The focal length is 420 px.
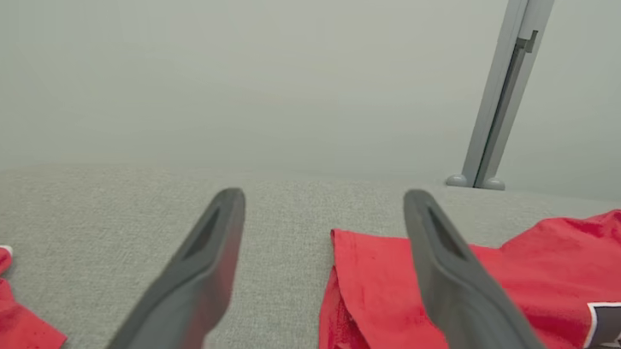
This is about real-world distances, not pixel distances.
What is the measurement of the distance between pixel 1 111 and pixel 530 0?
906 millimetres

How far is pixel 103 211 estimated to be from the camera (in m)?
0.366

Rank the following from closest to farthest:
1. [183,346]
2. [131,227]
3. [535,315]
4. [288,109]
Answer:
1. [183,346]
2. [535,315]
3. [131,227]
4. [288,109]

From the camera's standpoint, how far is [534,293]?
0.246 m

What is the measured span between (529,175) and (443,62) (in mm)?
276

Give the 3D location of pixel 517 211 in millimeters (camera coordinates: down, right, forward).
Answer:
(38, 209, 408)

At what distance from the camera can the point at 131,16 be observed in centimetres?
66.3

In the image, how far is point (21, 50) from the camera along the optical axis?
0.698m

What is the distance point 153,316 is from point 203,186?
0.355m

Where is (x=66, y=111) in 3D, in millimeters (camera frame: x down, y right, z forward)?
(-109, -424, 744)

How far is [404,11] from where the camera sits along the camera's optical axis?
0.631 metres

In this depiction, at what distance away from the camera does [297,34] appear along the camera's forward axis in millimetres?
658

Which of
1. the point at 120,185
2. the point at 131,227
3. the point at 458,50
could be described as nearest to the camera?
the point at 131,227

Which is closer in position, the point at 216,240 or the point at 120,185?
the point at 216,240

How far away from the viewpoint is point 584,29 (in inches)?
24.41

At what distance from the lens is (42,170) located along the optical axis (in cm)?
44.8

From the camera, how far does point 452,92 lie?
2.243ft

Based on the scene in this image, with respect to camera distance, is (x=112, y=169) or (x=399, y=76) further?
(x=399, y=76)

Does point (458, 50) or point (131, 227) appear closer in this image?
point (131, 227)

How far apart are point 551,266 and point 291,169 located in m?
0.537

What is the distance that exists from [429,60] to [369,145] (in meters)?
0.176

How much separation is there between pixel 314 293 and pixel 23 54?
693 mm

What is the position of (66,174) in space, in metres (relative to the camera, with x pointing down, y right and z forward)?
(0.001, -0.246, 0.433)
